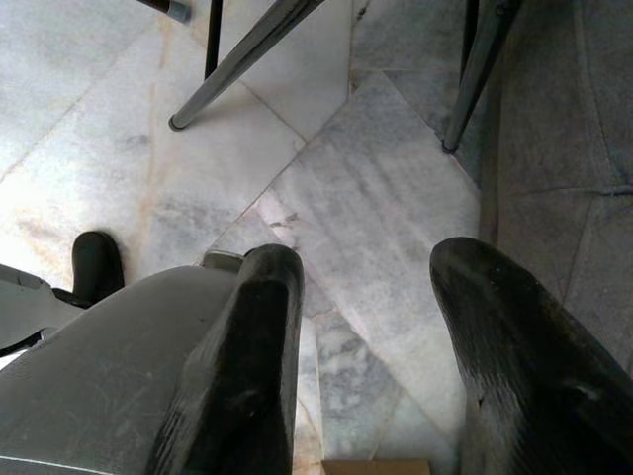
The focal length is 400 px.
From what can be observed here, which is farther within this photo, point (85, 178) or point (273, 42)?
point (85, 178)

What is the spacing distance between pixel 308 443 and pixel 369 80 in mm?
610

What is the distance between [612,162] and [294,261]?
284 millimetres

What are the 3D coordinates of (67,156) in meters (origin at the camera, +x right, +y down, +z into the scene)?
(-0.389, -0.121, 0.624)

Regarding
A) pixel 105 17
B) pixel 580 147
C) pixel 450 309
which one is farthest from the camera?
pixel 105 17

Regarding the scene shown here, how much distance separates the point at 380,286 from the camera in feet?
2.163

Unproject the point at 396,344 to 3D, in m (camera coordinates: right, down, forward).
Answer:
(0.133, 0.184, 0.663)

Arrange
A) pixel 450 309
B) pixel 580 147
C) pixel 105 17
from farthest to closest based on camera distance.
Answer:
1. pixel 105 17
2. pixel 580 147
3. pixel 450 309

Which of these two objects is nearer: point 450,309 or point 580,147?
point 450,309

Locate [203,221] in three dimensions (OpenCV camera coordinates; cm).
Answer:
(-18.1, -2.1, 64.4)

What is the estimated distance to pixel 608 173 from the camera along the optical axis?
0.276 meters

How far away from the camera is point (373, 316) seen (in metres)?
0.662

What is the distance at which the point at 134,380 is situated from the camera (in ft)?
0.376

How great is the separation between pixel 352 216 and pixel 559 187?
0.360 m

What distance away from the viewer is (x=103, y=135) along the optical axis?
624 millimetres

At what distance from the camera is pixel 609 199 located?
276 millimetres

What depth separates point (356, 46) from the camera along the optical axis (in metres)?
0.644

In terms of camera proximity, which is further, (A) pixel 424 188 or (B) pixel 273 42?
(A) pixel 424 188

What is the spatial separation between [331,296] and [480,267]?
58.9 cm

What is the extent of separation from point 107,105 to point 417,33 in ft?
1.658

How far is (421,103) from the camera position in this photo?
25.52 inches

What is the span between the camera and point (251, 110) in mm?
641

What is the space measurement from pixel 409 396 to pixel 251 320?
2.216 ft
